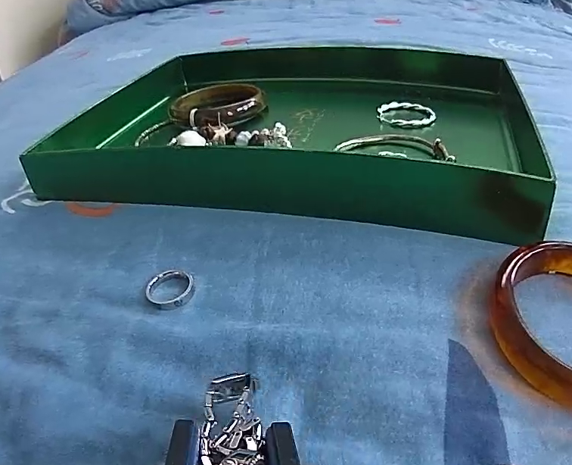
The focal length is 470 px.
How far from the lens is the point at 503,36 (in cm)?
60.2

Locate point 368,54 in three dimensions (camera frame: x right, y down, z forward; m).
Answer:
(0.071, -0.152, 0.371)

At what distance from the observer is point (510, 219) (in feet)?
0.609

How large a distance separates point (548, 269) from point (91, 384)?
0.189 m

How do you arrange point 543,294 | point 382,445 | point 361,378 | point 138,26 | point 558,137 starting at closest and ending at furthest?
1. point 382,445
2. point 361,378
3. point 543,294
4. point 558,137
5. point 138,26

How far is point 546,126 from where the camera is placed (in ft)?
1.000

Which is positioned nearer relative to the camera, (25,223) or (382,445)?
(382,445)

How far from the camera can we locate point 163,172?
0.766 ft

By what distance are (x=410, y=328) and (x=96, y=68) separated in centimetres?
64.5

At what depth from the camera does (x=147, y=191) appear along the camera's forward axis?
0.244 metres

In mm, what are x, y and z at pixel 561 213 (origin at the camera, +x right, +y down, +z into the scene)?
(142, -16, 210)

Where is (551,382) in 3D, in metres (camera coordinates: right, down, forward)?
(0.088, 0.044, 0.129)

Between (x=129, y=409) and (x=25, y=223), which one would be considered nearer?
(x=129, y=409)

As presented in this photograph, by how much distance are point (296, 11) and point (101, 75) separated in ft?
1.341

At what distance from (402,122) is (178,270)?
182 mm

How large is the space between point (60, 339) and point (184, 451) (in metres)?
0.114

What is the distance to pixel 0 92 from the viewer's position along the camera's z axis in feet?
2.388

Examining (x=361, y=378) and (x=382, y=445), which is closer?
(x=382, y=445)

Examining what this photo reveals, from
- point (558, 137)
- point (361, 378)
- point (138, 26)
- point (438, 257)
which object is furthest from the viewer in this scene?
point (138, 26)

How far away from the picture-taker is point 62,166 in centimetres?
25.4

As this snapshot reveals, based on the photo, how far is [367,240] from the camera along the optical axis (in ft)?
0.657

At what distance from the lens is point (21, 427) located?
14.2 cm
